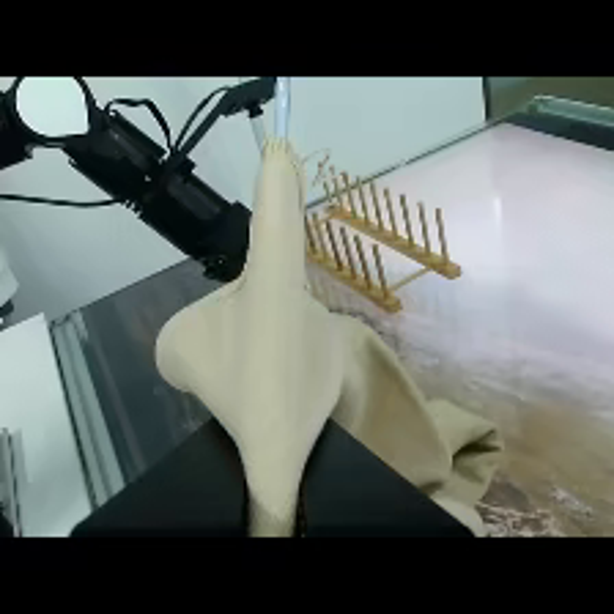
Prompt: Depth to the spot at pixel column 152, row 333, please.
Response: Roughly 103.0 centimetres.

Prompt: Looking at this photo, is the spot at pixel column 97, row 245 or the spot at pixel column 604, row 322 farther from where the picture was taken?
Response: The spot at pixel column 97, row 245.

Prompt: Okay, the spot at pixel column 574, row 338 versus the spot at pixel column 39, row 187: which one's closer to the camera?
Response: The spot at pixel column 574, row 338.

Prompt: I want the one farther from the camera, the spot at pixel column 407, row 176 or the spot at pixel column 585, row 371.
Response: The spot at pixel column 407, row 176.

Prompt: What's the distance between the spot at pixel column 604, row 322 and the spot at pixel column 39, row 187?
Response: Roughly 92.3 centimetres.

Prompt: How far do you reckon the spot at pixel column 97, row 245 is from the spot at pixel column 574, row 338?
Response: Roughly 85.4 centimetres.

